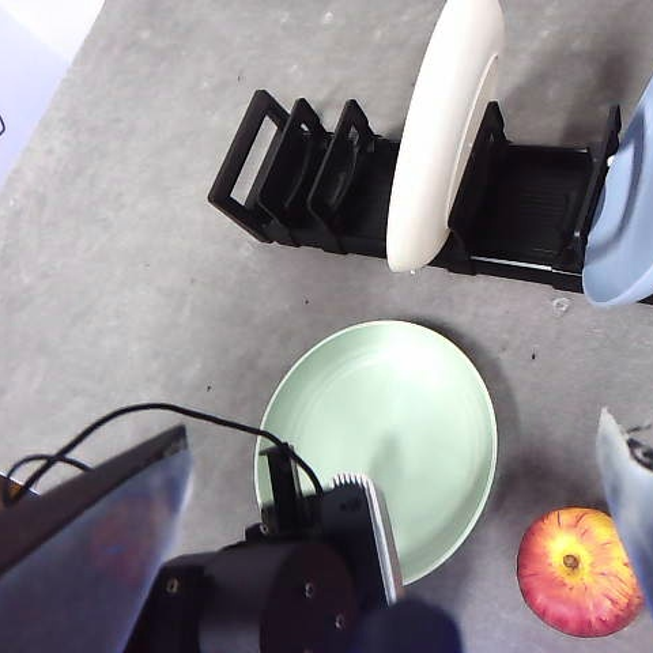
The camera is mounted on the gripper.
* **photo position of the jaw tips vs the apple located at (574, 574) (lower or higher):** Higher.
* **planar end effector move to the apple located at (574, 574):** 10 cm right, 18 cm down.
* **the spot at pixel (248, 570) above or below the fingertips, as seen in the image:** Below.
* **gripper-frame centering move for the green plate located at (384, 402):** 1 cm left, 16 cm down.
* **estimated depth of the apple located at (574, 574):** 34 cm.
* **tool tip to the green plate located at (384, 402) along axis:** 32 cm.
